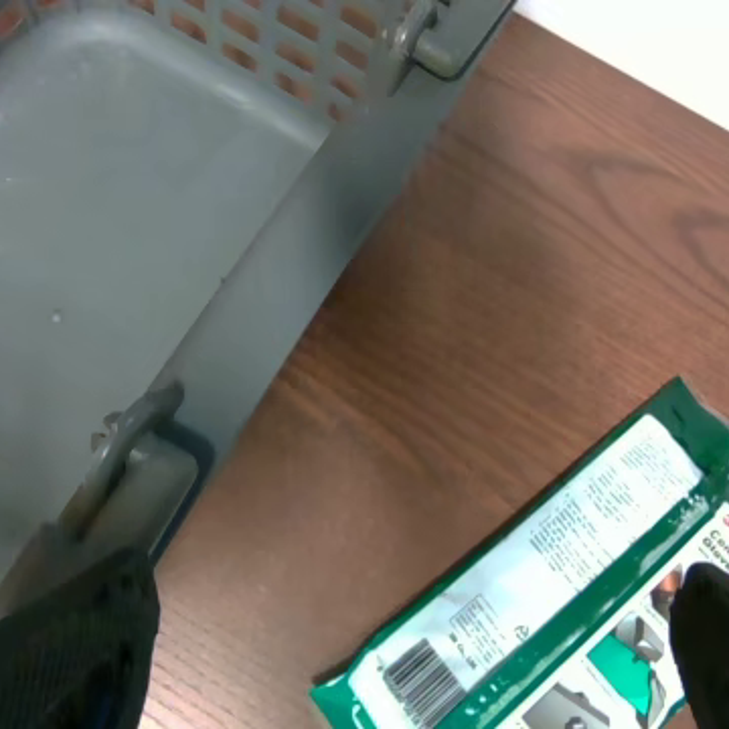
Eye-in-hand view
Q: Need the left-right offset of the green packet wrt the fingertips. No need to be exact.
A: 7cm to the right.
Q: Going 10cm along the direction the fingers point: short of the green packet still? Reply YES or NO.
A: YES.
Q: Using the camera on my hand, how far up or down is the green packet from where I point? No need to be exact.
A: 22cm down.
